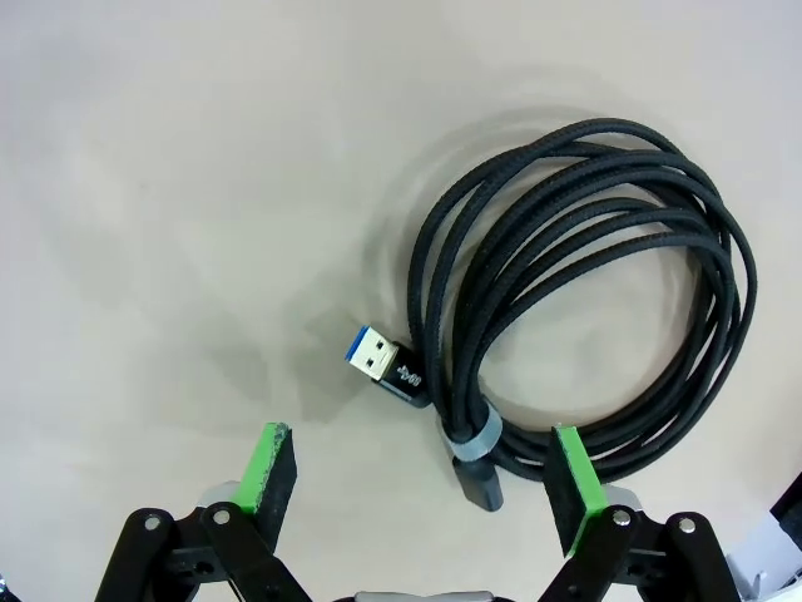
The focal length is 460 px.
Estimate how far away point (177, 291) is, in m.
0.134
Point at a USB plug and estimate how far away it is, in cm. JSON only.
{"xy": [380, 358], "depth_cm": 13.6}
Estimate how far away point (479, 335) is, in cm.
13.0
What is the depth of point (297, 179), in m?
0.124
